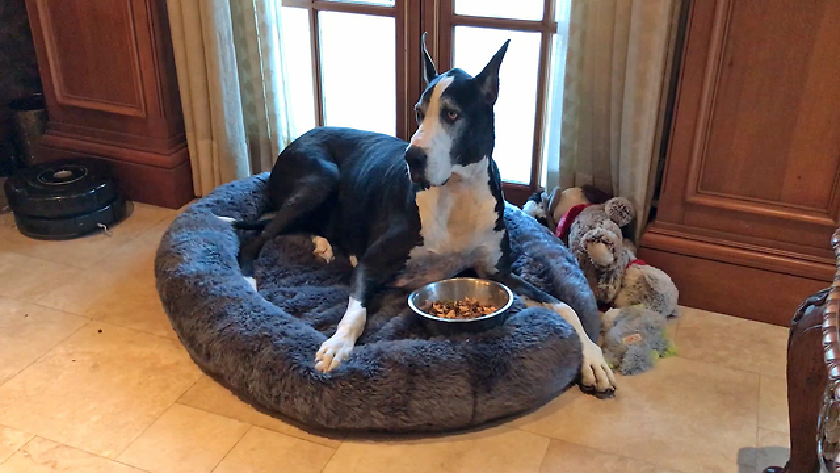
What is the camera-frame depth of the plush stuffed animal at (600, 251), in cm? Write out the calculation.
Edges: (610, 198), (610, 306)
Actual size across the view ≈ 33.0 cm
Size in pixels = 306 − 198 = 108 px
Focal length ≈ 770 px
Depth = focal length × actual size ÷ size in pixels = 770 × 33.0 ÷ 108 = 235.3 cm
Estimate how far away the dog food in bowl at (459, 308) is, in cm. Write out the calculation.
Edges: (421, 309), (498, 309)
Actual size across the view ≈ 20.7 cm
Size in pixels = 498 − 421 = 77 px
Depth = focal length × actual size ÷ size in pixels = 770 × 20.7 ÷ 77 = 207.0 cm
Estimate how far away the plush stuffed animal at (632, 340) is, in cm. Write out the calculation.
Edges: (600, 341), (670, 341)
Actual size across the view ≈ 19.9 cm
Size in pixels = 670 − 600 = 70 px
Depth = focal length × actual size ÷ size in pixels = 770 × 19.9 ÷ 70 = 218.9 cm
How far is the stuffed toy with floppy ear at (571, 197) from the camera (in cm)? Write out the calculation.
Edges: (522, 209), (612, 196)
Actual size across the view ≈ 30.5 cm
Size in pixels = √((612 − 522)² + (209 − 196)²) = 91 px
Depth = focal length × actual size ÷ size in pixels = 770 × 30.5 ÷ 91 = 258.1 cm
